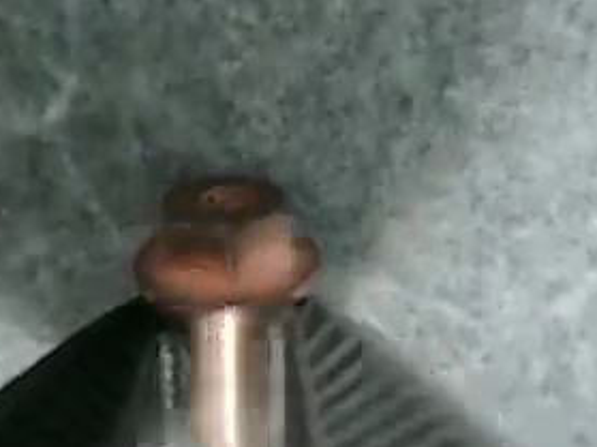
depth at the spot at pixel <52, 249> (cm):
10.6
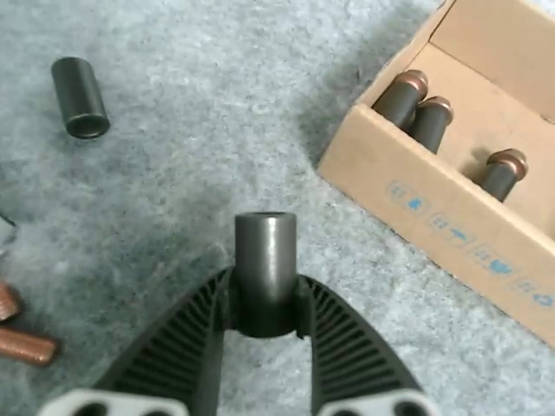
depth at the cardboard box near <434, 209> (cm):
16.5
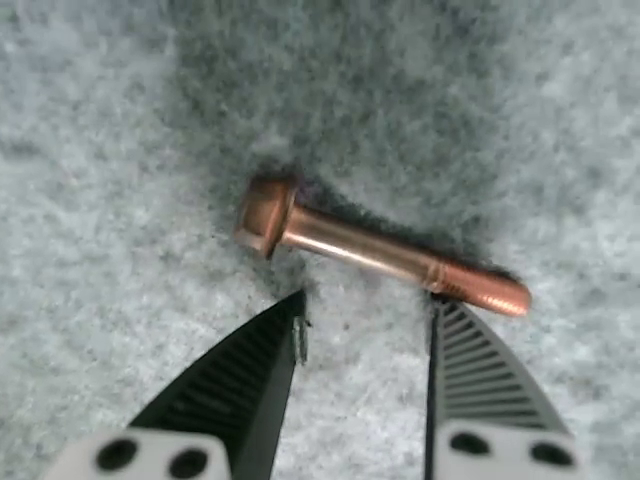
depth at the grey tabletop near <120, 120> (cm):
9.9
